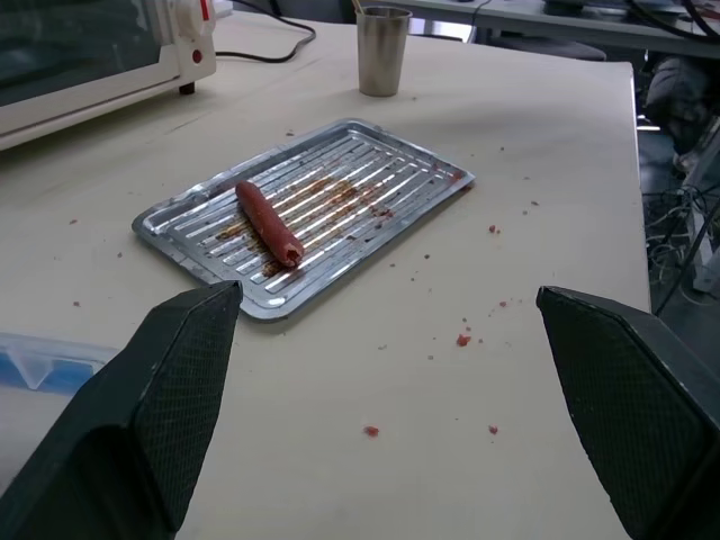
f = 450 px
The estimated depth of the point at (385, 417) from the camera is 8.2 in.
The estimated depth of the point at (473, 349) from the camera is 9.4 in.
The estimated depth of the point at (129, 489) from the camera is 2.4 in.
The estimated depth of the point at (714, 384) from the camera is 2.4 in.
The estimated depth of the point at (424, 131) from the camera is 18.3 in.
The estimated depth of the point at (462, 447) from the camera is 7.8 in.
